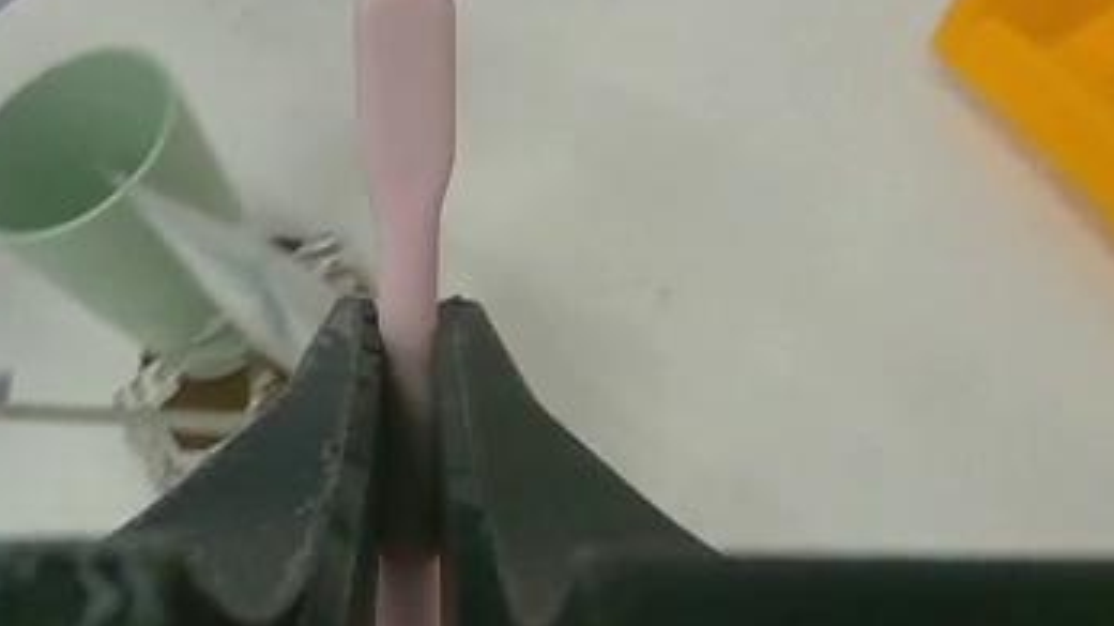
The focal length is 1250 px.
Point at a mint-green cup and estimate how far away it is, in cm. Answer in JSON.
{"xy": [94, 123], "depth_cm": 48.5}
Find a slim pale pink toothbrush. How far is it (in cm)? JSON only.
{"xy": [402, 11], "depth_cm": 12.1}
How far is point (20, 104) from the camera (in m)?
0.470
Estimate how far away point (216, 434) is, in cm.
42.1
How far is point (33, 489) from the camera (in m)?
0.554
